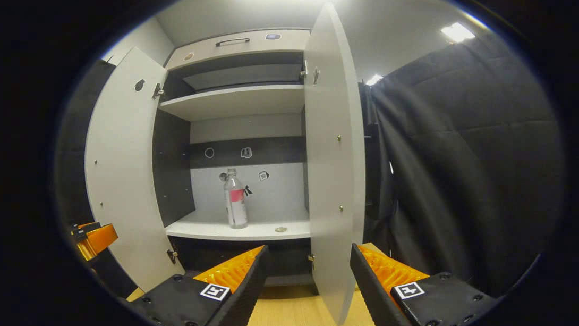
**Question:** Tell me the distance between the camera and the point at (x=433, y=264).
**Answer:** 488 millimeters

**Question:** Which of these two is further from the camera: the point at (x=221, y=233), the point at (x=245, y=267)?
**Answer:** The point at (x=221, y=233)

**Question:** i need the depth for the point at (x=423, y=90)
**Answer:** 648 millimeters

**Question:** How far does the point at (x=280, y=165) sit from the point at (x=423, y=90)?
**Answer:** 917 millimeters

